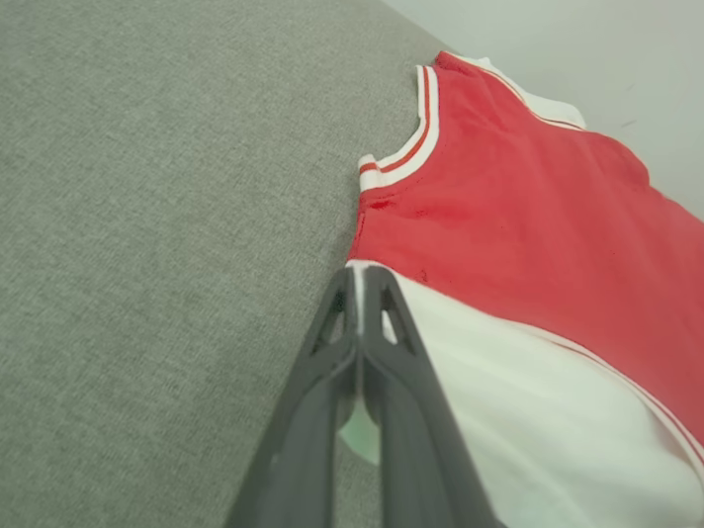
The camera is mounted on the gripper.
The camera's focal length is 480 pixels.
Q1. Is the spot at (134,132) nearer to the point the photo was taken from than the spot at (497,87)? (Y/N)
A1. Y

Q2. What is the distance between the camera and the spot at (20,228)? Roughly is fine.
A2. roughly 0.17 m

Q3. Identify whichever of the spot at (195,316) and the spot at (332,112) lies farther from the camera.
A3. the spot at (332,112)

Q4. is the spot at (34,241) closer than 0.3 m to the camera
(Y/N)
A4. Y

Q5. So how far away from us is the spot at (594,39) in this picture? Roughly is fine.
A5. roughly 0.57 m

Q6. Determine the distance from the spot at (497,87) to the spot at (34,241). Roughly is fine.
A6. roughly 0.33 m

